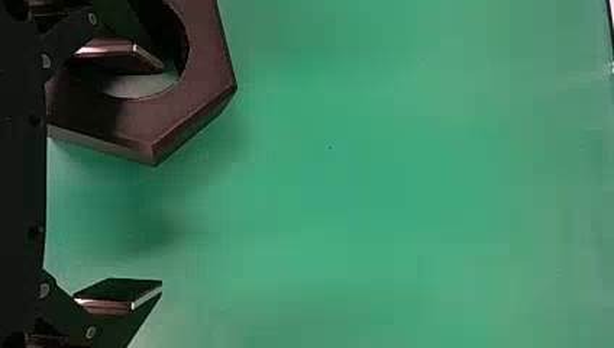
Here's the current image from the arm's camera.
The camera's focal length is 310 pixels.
Quick one: depth of the spot at pixel <569, 132>?
(a) 24 cm
(b) 38 cm
Answer: b
How far back from the lens is the spot at pixel <545, 174>?
(a) 10 cm
(b) 35 cm
(c) 6 cm
(d) 19 cm
Answer: b
Please tell me the depth of the spot at pixel <597, 251> as seen from the camera.
(a) 399 cm
(b) 39 cm
(c) 183 cm
(d) 84 cm
Answer: b
How far do you reckon the spot at pixel <513, 25> is from the spot at pixel <545, 174>?
(a) 17 cm
(b) 10 cm
Answer: a
Can you measure the spot at pixel <495, 319> to the spot at pixel <478, 284>?
(a) 3 cm
(b) 4 cm
Answer: b
Order the spot at pixel <513, 25> and the spot at pixel <478, 284> by distance to the camera: which is closest?
(a) the spot at pixel <478, 284>
(b) the spot at pixel <513, 25>
Answer: a
How far would I have to move to get from the spot at pixel <549, 309> to the spot at pixel <569, 132> in a straight line?
(a) 21 cm
(b) 35 cm
Answer: a
